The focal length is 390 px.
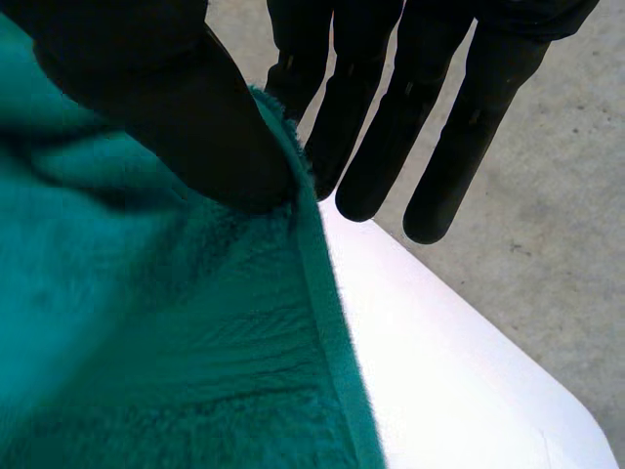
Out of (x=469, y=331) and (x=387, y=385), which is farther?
(x=469, y=331)

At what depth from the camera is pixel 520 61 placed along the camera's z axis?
0.341 feet

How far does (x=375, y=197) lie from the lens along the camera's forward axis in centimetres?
13.5

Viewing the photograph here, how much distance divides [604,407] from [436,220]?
1.980ft

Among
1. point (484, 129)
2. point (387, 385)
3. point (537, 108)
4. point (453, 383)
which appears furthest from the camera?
point (537, 108)

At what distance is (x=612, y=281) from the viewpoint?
0.496 metres

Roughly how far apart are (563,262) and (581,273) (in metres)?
0.025

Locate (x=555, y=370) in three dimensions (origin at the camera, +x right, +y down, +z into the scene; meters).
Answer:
(0.354, 0.200, 0.547)

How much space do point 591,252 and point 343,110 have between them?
51.6 cm

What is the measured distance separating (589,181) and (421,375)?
34.8 centimetres

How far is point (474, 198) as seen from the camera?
54.3cm

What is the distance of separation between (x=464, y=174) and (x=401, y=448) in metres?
0.216

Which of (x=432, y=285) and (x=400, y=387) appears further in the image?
(x=432, y=285)

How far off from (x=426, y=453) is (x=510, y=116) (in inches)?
16.81

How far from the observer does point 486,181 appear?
0.532 meters

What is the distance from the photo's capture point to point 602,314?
508 mm

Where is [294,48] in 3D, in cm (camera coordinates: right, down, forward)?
(-0.5, -6.0, 12.6)

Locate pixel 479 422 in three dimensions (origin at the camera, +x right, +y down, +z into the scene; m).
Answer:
(0.152, 0.171, 0.341)

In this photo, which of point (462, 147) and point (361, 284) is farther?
point (361, 284)

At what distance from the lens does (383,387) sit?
300 mm

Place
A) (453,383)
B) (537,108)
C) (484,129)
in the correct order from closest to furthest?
(484,129), (453,383), (537,108)

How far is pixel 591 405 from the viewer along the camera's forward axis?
0.537m

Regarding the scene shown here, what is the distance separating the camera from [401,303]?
0.436 metres
